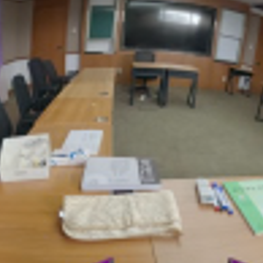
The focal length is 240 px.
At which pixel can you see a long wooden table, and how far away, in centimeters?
[196, 250], 56.9 centimeters

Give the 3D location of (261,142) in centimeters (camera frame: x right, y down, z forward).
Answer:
(195.4, 11.0, 322.2)

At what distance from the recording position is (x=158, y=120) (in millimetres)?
3742

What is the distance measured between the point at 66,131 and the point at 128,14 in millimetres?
4956

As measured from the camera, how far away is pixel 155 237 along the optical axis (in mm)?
620

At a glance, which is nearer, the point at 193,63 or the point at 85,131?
the point at 85,131

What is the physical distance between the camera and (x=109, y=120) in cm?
146.2

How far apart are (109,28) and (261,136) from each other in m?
4.265

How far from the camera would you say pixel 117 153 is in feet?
8.898

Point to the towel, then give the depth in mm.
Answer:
(120, 212), 680 mm

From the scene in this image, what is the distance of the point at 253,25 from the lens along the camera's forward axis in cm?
564.9

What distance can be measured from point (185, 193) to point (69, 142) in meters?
0.633

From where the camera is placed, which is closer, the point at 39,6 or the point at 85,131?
the point at 85,131

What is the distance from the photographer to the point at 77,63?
5.852 metres

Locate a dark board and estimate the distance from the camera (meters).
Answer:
(169, 28), 5.538 meters

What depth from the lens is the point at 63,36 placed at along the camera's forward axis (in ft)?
18.140

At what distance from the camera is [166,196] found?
0.746 metres

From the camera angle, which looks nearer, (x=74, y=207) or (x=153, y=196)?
(x=74, y=207)

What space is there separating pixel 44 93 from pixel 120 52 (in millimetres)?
3487

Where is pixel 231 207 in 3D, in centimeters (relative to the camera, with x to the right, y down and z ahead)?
(33.7, 25.3, 72.4)
